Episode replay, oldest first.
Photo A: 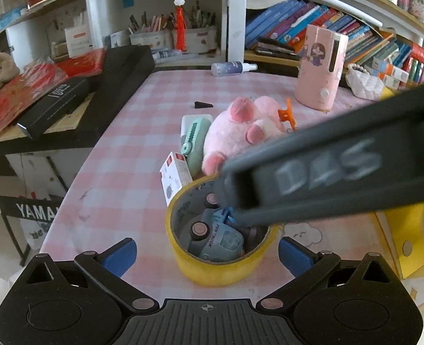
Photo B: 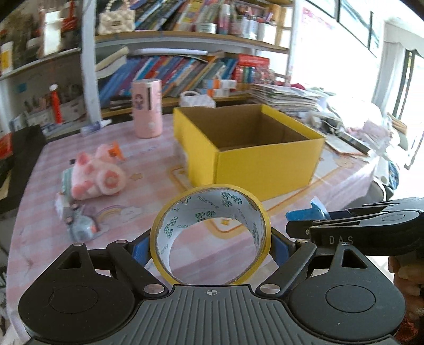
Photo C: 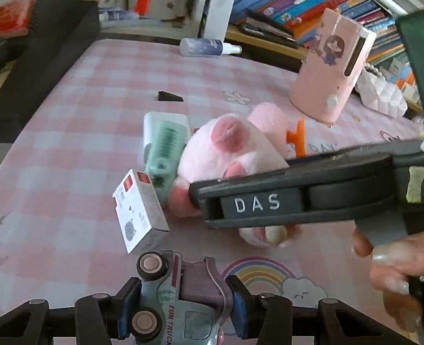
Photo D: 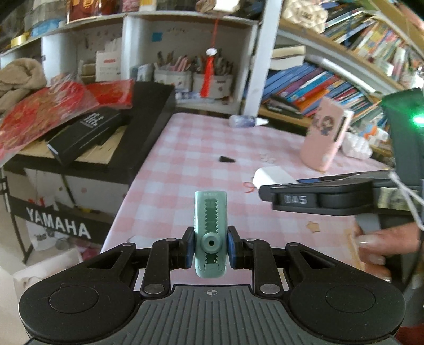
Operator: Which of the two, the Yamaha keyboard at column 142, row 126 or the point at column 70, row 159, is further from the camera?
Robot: The Yamaha keyboard at column 142, row 126, I'd say.
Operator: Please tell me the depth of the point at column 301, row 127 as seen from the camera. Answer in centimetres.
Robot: That's 59.1 cm.
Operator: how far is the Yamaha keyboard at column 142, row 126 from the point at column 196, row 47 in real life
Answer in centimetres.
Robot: About 50.2 cm apart.
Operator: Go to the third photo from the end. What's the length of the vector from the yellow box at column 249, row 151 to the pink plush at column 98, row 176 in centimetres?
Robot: Roughly 24.7 cm.
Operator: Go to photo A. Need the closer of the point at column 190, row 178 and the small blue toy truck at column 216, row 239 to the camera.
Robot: I'd say the small blue toy truck at column 216, row 239.
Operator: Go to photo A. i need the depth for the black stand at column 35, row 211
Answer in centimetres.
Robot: Maybe 67.9 cm.
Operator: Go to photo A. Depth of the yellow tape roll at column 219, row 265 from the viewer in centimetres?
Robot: Approximately 13.3 cm.
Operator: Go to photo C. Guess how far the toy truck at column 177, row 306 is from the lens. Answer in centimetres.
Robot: It's 10.6 cm away.
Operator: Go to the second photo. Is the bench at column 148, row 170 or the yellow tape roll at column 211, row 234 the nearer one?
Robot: Going with the yellow tape roll.
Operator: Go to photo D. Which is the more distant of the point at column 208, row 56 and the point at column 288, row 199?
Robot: That would be the point at column 208, row 56.
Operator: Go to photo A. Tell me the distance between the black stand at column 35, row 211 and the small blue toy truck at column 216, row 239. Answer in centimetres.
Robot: Looks like 90.7 cm.
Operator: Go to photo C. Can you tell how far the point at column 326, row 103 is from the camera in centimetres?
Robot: I'd estimate 39.5 cm.
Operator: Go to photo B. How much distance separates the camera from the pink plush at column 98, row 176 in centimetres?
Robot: Roughly 29.5 cm from the viewpoint.
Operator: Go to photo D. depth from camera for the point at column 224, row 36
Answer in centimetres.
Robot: About 60.3 cm.
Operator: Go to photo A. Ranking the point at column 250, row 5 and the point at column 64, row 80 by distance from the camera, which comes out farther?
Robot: The point at column 250, row 5, I'd say.
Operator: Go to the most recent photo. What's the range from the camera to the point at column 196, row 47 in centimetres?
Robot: It's about 65.1 cm away.
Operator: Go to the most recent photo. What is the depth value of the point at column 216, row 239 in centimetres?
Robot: Maybe 12.3 cm.
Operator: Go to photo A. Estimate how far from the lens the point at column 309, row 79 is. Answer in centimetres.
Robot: Depth: 36.1 cm.
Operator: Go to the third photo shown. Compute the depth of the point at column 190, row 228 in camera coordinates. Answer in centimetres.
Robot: Roughly 21.7 cm.
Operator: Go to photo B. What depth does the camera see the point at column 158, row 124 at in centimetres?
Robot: The depth is 53.2 cm.
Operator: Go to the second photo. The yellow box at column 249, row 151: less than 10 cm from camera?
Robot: no
